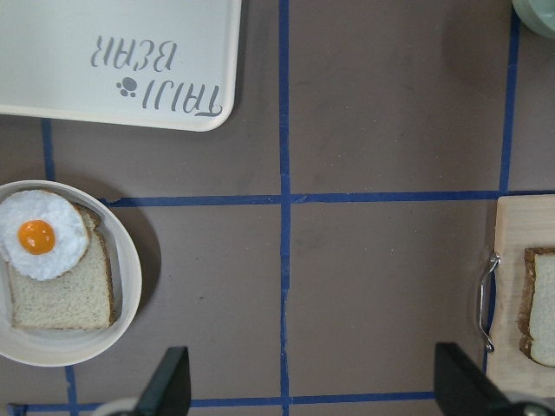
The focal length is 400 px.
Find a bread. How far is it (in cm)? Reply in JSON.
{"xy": [536, 315], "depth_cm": 43.0}
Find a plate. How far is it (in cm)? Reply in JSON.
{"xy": [35, 347], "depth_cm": 43.7}
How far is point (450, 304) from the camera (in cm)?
45.6
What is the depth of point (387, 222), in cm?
43.8
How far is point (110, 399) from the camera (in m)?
0.466
